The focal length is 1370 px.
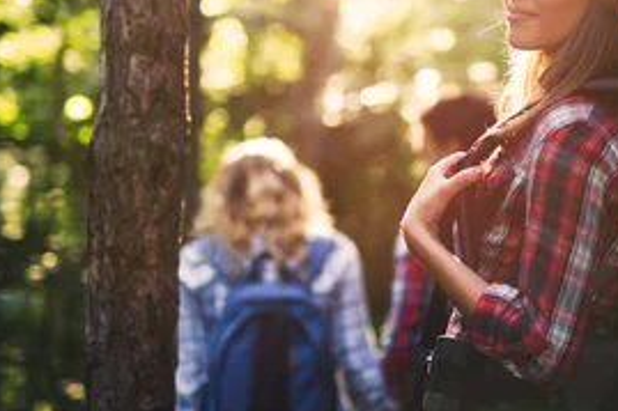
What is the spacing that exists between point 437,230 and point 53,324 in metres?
9.96

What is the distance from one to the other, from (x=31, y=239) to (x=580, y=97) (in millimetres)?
8078

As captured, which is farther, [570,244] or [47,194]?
[47,194]

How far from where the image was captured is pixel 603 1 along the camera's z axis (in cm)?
269

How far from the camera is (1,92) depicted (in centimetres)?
1330

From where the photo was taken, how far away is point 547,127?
8.35 ft

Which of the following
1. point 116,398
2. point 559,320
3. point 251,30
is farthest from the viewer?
point 251,30

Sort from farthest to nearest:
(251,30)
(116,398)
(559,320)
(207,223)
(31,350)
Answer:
1. (251,30)
2. (31,350)
3. (207,223)
4. (116,398)
5. (559,320)

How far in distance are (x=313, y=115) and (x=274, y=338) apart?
7.20m

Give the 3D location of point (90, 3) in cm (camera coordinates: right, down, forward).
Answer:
(-160, -149, 1025)

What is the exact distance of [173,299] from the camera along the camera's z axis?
148 inches

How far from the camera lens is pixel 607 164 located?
8.18ft

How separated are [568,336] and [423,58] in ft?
61.6

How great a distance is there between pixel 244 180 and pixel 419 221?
274cm

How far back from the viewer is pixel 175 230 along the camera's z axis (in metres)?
3.75

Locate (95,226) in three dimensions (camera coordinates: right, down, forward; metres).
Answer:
(-0.56, 0.05, 3.68)

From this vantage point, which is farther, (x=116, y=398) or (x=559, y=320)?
(x=116, y=398)

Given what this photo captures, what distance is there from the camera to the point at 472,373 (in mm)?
2609

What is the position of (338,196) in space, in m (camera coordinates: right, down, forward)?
(0.25, -0.08, 11.53)

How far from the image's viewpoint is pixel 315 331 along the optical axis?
5.19m

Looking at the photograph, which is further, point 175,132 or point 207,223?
point 207,223

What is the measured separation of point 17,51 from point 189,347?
11.0 meters

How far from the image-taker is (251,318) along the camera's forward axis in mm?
5097
